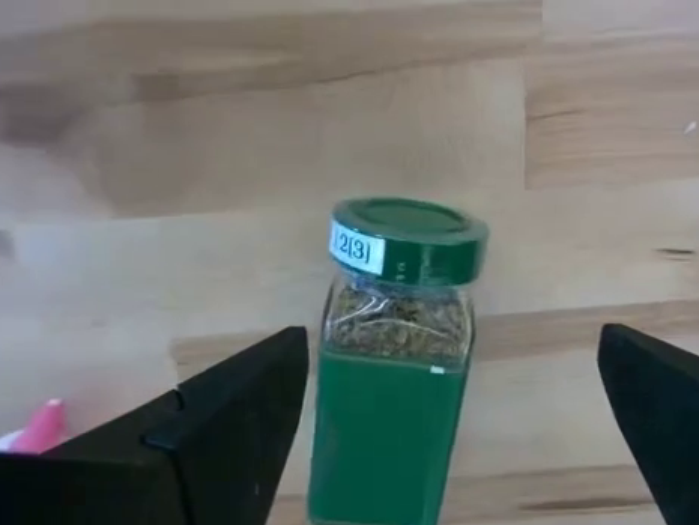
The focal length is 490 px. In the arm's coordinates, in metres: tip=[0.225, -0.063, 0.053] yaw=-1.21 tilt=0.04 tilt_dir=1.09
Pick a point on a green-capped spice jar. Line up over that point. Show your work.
Green-capped spice jar: at (393, 384)
Where the gripper would land: (459, 307)
Error right in the image ≈ -0.018 m
Error up in the image ≈ -0.021 m
Image right, in the arm's axes = (cos(yaw), sin(yaw)) = (cos(-1.21), sin(-1.21)) = (0.353, -0.936)
Image up, in the arm's axes = (-sin(yaw), cos(yaw)) = (0.936, 0.353)
Move = error right × image right + error up × image up = -0.018 × (0.353, -0.936) + (-0.021) × (0.936, 0.353) = (-0.026, 0.009) m
New position = tip + move = (0.225, -0.063) + (-0.026, 0.009) = (0.199, -0.054) m
Distance to move = √((-0.026)² + 0.009²) = 0.028 m
Lined up before the move (within 0.02 m)? 0.028 ≥ 0.02, so no
